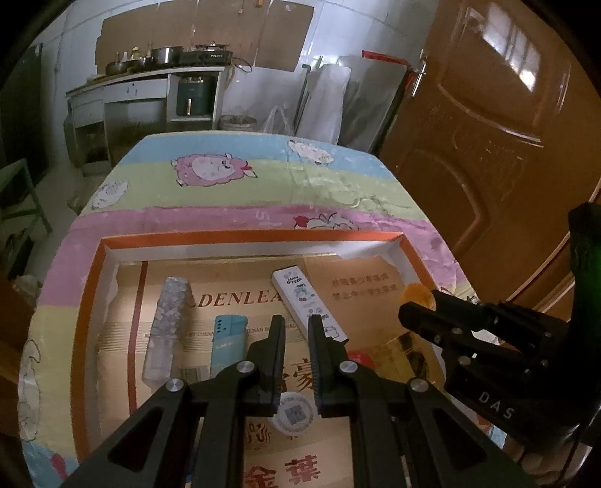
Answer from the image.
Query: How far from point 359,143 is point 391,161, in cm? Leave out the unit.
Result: 43.2
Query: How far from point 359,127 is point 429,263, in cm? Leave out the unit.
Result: 130.7
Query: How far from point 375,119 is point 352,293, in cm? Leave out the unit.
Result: 124.6
